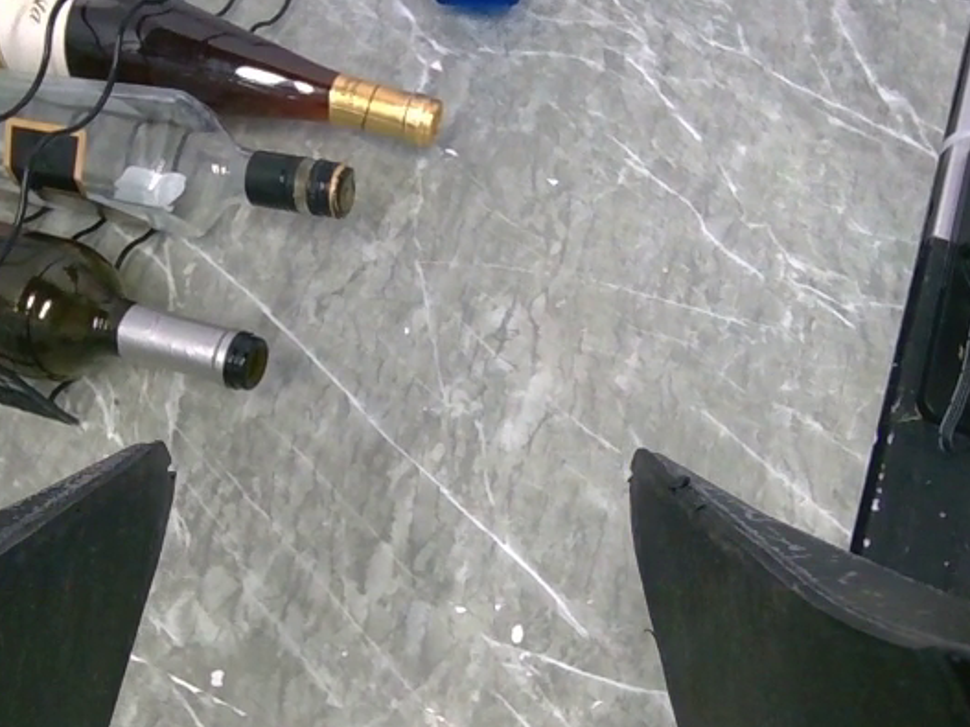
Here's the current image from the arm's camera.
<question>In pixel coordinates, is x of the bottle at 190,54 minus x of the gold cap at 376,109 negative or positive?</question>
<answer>Negative</answer>
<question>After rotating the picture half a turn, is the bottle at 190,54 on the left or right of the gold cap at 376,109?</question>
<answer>Right</answer>
